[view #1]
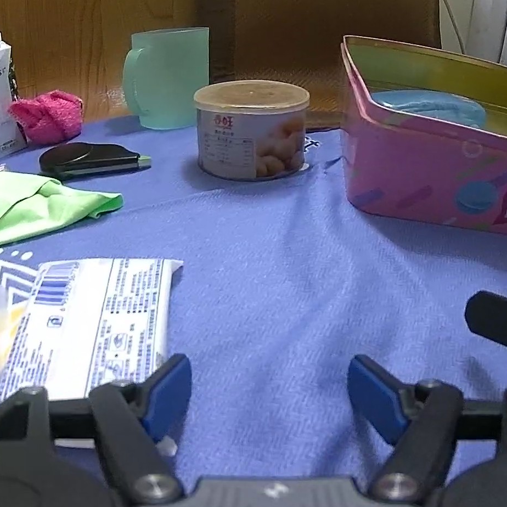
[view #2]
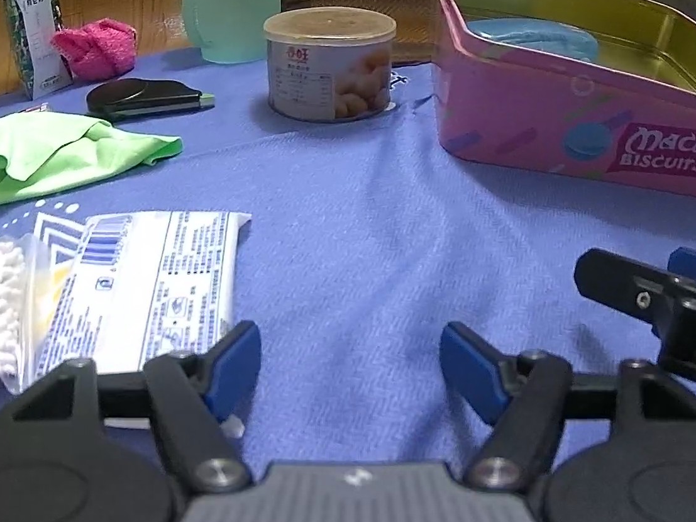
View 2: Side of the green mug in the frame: left.
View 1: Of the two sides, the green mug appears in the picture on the left.
